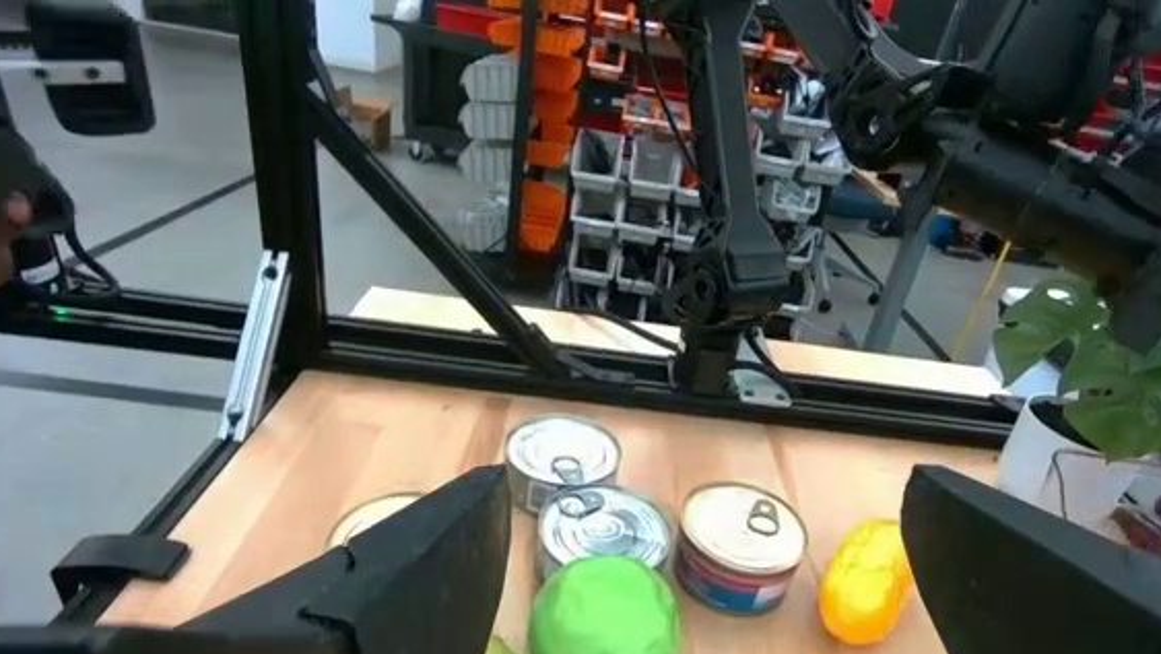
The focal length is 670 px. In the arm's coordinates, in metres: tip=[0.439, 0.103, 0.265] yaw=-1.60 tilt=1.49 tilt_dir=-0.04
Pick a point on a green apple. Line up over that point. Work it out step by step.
Green apple: pixel (605, 617)
Going straight down, the gripper lands: below the picture
Gap right in the picture ≈ -0.004 m
Gap up in the picture ≈ 0.147 m
Picture right, in the arm's axes = (cos(yaw), sin(yaw)) = (cos(-1.60), sin(-1.60)) = (-0.029, -1.000)
Picture up, in the arm's axes = (-sin(yaw), cos(yaw)) = (1.000, -0.029)
Move = gap right × picture right + gap up × picture up = -0.004 × (-0.029, -1.000) + 0.147 × (1.000, -0.029) = (0.147, 0.000) m
New position = tip + move = (0.439, 0.103) + (0.147, 0.000) = (0.586, 0.103) m
Distance to move = √(0.147² + 0.000²) = 0.147 m
Already lined up (within 0.02 m)? 0.147 ≥ 0.02, so no
